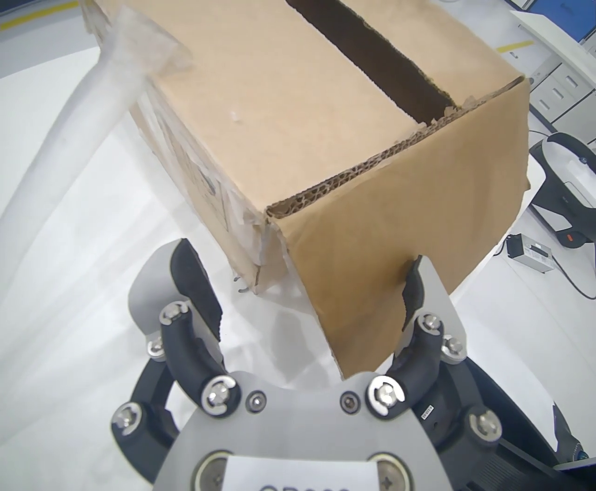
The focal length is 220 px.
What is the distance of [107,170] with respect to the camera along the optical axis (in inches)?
9.26

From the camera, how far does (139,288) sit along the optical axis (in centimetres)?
8.4

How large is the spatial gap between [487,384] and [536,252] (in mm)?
1067

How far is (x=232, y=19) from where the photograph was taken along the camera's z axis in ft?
0.38

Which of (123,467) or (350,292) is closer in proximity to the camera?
(350,292)

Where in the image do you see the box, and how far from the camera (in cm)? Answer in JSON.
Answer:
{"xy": [326, 116], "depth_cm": 10.2}

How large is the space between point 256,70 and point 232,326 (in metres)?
0.20

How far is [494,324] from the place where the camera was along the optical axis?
3.329 feet

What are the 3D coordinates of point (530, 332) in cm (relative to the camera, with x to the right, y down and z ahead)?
(115.1, 44.1, 103.7)

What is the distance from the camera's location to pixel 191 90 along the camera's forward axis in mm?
90

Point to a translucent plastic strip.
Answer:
[84, 116]

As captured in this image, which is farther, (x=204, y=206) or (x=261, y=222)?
(x=204, y=206)

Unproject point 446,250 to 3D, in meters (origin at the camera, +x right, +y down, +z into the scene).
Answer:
(0.097, 0.004, 0.148)

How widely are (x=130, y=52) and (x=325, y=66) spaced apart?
0.09 meters

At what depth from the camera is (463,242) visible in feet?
0.53

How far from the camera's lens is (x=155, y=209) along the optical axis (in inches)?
9.10

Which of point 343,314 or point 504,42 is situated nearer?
point 343,314

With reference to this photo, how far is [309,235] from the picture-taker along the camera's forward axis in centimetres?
8.3

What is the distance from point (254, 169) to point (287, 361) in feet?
0.61

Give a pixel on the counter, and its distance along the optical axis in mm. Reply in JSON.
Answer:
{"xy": [92, 278], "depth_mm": 195}
